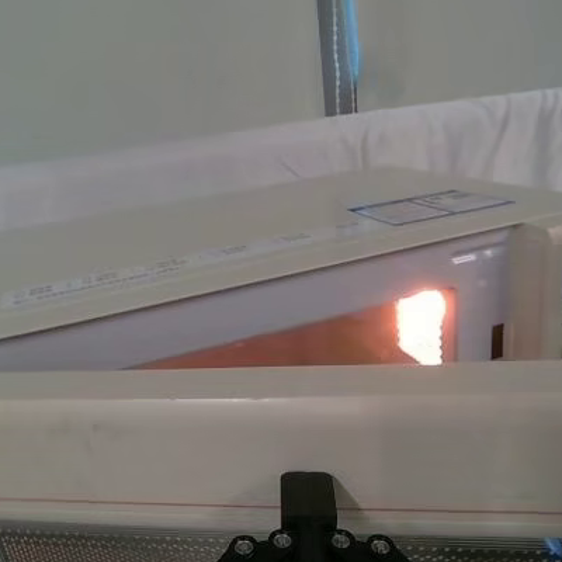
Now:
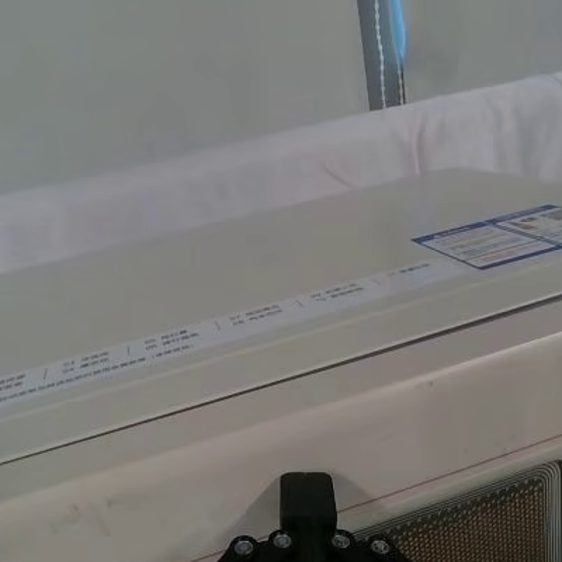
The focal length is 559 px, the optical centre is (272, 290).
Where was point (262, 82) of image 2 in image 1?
[231, 88]
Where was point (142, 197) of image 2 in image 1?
[124, 176]
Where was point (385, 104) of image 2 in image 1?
[339, 112]
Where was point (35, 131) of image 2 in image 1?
[23, 117]
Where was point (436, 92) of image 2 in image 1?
[384, 107]
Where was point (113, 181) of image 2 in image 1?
[98, 161]
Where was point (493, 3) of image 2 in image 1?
[436, 34]
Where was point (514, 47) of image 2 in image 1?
[454, 73]
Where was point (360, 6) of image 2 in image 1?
[320, 27]
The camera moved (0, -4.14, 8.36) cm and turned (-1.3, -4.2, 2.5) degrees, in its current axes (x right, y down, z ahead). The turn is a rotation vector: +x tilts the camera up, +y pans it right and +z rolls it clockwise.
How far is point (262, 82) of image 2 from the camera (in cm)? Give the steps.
In image 1: (231, 88)
Lens distortion: small
With the camera's turn undone = (231, 88) rotated by (1.3, 4.2, -2.5) degrees = (263, 75)
Disparity in y = 75 − 82 = -7 px, too small to triangulate
Estimated depth ≈ 72.3 cm
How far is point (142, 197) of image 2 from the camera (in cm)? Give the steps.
In image 1: (124, 176)
Lens distortion: small
With the camera's turn undone = (124, 176) rotated by (1.3, 4.2, -2.5) degrees = (161, 170)
Disparity in y = 170 − 197 = -27 px
Pixels from centre = 170 − 290 = -120 px
Depth = (focal length × move down − pixels from centre × move ahead) ÷ disparity = (559 × (-4.14) − (-120) × 8.36) ÷ (-27) = (-2314.26 − (-1003.2)) ÷ (-27) = -1311.06 ÷ (-27) = 48.6 cm
